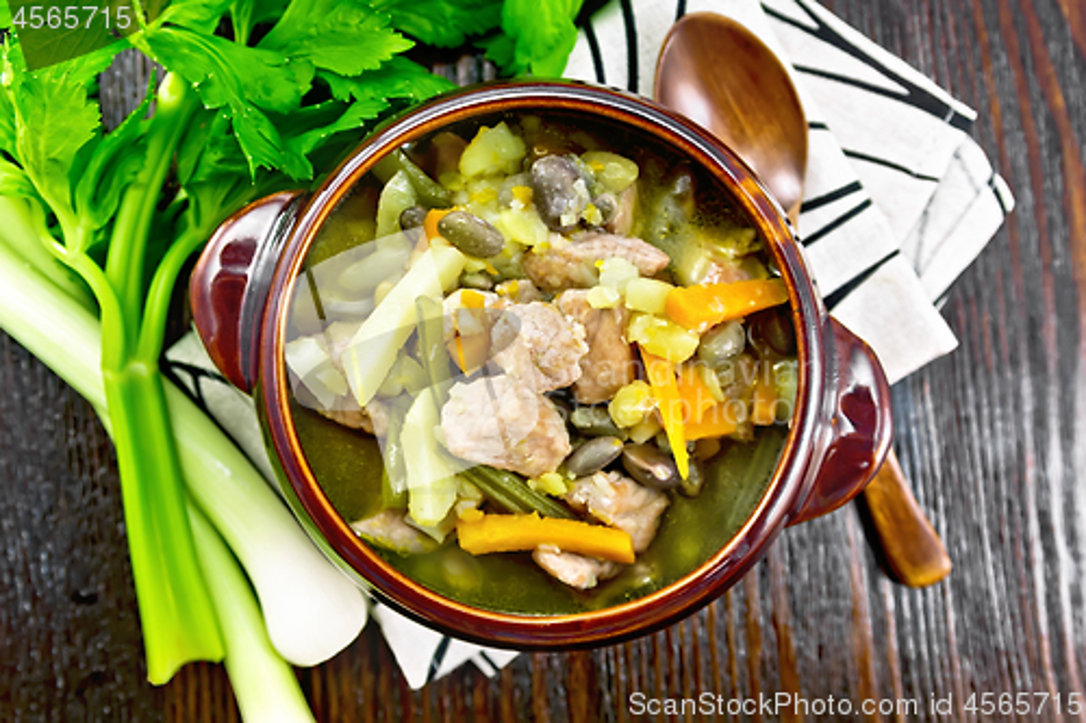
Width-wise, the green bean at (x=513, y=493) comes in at 0.009 m.
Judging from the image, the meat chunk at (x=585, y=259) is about 0.038 m long.
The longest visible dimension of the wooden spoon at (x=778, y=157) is 0.210 m.
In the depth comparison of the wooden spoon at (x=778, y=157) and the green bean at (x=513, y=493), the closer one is the green bean.
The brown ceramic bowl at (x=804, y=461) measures 0.151 m across.
